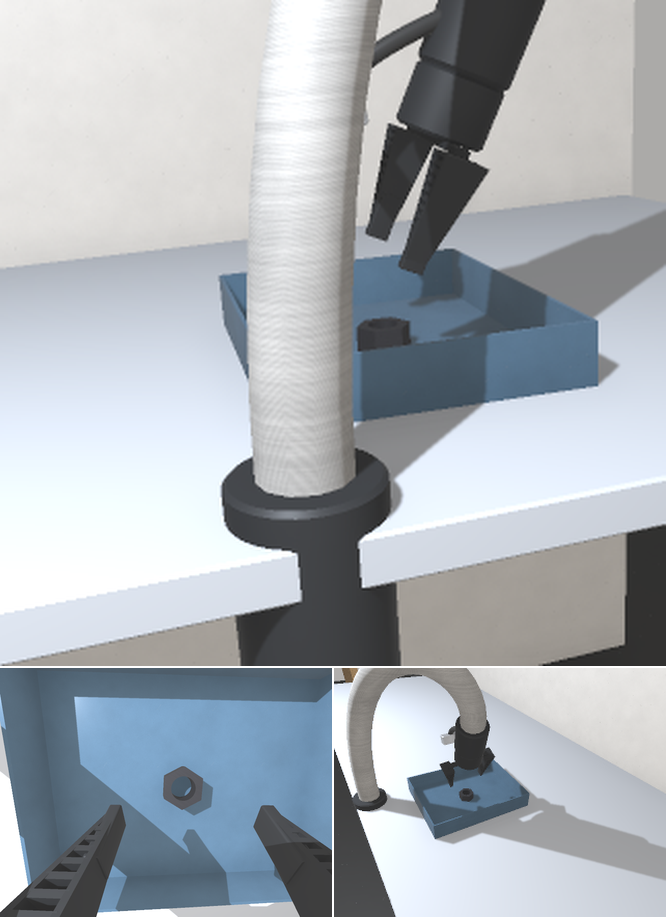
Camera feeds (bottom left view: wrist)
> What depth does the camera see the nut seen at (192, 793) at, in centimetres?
16.9 centimetres
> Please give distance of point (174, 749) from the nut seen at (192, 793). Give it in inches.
2.0 inches
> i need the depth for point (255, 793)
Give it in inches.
7.5 inches
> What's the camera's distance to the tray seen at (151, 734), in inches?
6.7 inches
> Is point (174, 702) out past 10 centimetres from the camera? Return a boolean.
true
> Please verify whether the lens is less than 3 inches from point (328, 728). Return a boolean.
false
